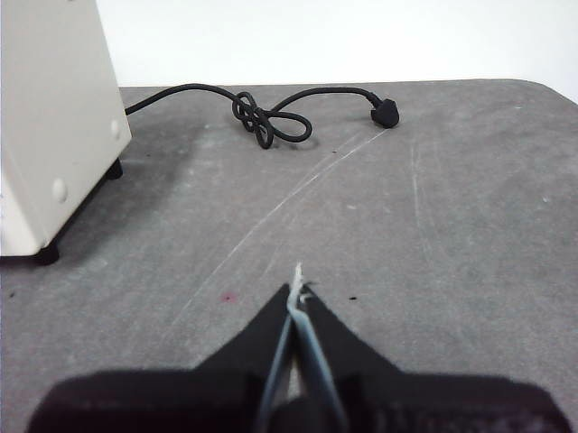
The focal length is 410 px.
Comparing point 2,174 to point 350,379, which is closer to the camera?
point 350,379

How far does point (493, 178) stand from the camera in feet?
1.384

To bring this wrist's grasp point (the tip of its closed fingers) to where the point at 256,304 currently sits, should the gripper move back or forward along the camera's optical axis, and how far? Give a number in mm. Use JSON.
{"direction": "forward", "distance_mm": 150}

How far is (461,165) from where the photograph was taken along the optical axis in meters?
0.447

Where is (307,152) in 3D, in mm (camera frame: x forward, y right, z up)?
(487, 13, 76)

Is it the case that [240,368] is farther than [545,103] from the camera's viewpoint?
No

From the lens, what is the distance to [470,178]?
1.389ft

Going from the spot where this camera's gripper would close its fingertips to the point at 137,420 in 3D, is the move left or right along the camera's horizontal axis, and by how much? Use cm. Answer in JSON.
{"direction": "left", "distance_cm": 2.0}

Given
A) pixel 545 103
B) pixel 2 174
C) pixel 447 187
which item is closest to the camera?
pixel 2 174

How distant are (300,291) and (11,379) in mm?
217

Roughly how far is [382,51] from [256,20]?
0.212 meters

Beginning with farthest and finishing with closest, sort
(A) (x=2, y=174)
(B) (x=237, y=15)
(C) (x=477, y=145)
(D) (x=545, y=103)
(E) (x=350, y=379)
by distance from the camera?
(B) (x=237, y=15) > (D) (x=545, y=103) > (C) (x=477, y=145) > (A) (x=2, y=174) > (E) (x=350, y=379)

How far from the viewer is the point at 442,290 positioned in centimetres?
29.0

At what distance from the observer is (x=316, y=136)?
0.523m

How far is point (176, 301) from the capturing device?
0.286 meters

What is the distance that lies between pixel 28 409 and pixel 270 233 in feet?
0.659

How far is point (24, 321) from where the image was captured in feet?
0.898

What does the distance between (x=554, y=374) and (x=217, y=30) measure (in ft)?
2.126

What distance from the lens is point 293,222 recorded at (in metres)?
0.365

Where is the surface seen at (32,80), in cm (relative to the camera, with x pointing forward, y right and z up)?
(27.8, -18.0, 9.2)

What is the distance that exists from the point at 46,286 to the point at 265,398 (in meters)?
0.289

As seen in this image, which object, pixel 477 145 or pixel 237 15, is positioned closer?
pixel 477 145

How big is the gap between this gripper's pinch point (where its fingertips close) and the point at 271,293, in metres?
0.162

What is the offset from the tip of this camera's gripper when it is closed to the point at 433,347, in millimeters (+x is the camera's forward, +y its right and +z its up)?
(116, 84, -55)

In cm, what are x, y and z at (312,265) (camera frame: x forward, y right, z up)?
(31.5, 1.3, -3.9)

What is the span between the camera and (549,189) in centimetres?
39.9

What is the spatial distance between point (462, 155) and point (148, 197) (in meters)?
0.346
